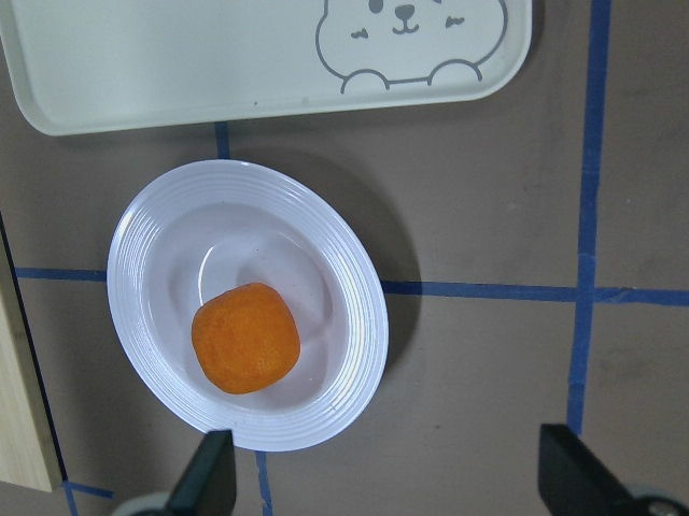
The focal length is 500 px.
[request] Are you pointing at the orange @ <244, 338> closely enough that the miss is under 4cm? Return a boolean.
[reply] false
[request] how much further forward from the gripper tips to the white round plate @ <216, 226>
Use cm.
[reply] 20.3cm
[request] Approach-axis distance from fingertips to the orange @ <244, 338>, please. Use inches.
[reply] 6.2in
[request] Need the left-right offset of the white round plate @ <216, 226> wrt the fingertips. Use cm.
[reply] left by 10.6cm
